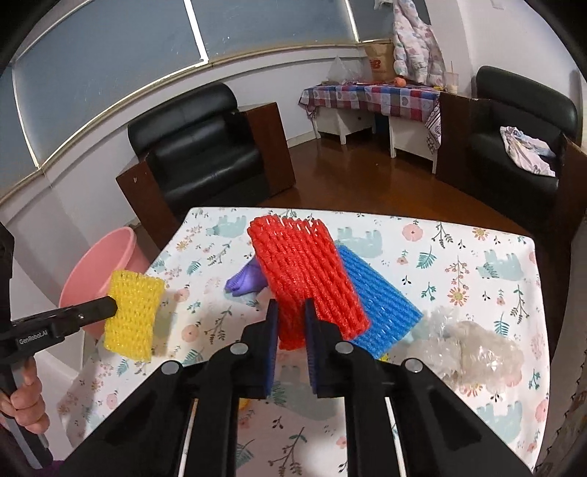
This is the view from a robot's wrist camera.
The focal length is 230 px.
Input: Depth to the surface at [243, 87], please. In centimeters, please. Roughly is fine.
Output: Roughly 144 centimeters from the viewpoint.
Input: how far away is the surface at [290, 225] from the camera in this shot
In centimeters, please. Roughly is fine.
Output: Approximately 15 centimeters.
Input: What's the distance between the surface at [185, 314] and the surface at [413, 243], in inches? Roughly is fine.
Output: About 10 inches apart.
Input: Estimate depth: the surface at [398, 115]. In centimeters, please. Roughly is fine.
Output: It's about 110 centimeters away.
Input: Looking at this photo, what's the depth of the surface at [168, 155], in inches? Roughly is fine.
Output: Close to 47 inches.
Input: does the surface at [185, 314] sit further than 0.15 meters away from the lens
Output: Yes
